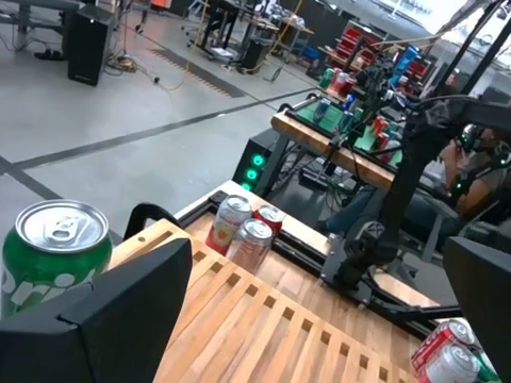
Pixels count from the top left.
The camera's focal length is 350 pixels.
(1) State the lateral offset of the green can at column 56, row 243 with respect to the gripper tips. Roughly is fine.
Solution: left: 0.16 metres
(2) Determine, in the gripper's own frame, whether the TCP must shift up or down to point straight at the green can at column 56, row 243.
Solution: down
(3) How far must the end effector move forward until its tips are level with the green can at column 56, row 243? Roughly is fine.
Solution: 0.10 metres
